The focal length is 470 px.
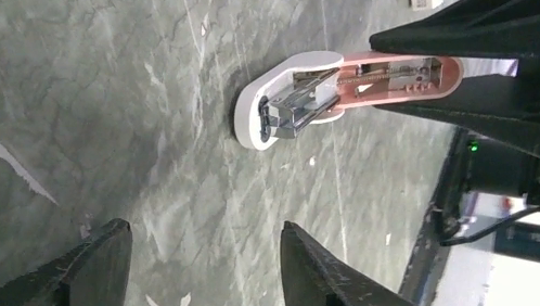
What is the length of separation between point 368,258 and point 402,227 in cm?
8.1

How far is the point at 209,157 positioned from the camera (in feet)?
0.61

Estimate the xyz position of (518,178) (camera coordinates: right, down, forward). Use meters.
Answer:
(0.262, 0.028, 0.522)

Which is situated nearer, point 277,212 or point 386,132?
point 277,212

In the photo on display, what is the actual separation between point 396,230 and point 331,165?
156 mm

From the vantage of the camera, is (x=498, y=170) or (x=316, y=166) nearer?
(x=316, y=166)

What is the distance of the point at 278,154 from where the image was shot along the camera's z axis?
9.01 inches

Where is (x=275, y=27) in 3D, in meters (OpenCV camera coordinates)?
(0.002, -0.057, 0.216)

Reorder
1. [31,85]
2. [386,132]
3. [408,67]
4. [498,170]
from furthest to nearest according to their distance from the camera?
1. [498,170]
2. [386,132]
3. [408,67]
4. [31,85]

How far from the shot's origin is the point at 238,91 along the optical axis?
196mm

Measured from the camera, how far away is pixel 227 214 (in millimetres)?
199

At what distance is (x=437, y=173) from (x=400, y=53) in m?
0.31

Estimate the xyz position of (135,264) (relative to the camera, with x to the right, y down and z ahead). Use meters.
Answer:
(-0.046, 0.038, 0.156)

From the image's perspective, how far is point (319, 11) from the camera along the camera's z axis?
0.818 feet

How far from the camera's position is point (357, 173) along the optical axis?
1.041 ft

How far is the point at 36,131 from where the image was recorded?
121 millimetres

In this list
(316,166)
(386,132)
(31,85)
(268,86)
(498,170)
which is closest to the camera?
(31,85)

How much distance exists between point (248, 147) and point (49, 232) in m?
0.09

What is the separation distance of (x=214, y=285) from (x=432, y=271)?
1.260ft

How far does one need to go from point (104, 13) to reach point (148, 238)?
0.07 metres

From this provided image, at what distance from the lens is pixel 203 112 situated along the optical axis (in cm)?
18.0

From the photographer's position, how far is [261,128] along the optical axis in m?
0.20

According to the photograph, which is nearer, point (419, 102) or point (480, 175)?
point (419, 102)
